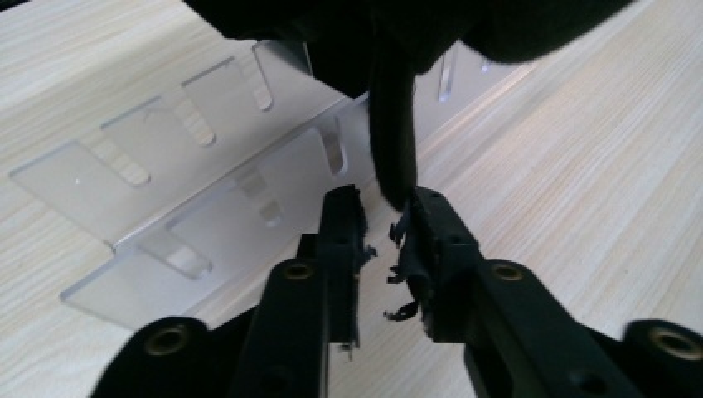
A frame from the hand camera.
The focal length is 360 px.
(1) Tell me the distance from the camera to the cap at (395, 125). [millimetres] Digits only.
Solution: 112
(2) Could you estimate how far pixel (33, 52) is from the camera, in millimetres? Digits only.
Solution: 304
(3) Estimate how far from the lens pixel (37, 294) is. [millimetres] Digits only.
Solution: 191
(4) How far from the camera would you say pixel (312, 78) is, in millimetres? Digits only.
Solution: 223
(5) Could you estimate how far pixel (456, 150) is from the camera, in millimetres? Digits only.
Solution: 228
